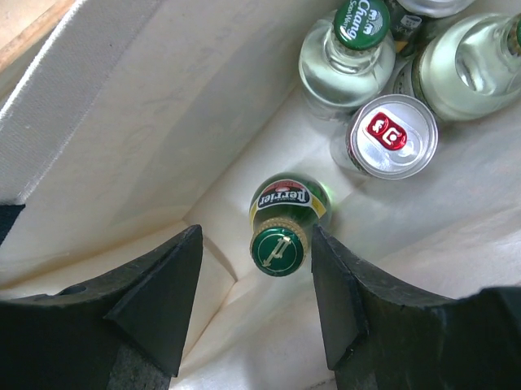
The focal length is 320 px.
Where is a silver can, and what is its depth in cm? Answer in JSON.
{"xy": [389, 140], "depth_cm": 19.4}
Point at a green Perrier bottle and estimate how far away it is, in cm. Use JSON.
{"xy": [290, 202], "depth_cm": 21.0}
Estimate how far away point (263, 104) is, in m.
0.281
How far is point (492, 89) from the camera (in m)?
0.192
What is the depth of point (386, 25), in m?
0.155
